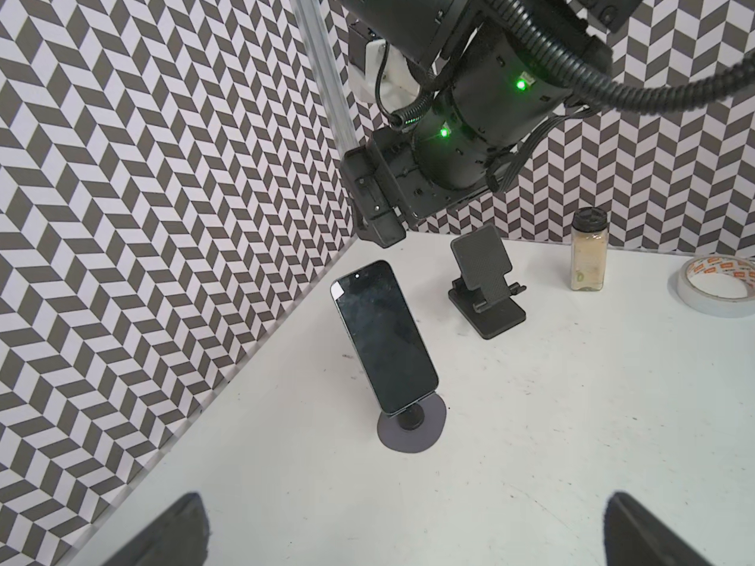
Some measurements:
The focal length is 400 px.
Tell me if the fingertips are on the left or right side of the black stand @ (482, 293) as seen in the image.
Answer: left
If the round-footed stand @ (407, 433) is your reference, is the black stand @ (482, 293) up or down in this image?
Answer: up
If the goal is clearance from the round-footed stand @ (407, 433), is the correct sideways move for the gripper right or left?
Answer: left
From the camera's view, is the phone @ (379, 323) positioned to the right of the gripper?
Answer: No.
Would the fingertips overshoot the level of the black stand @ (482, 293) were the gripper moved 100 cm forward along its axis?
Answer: Yes.
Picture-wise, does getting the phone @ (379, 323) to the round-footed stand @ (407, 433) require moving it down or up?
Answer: down
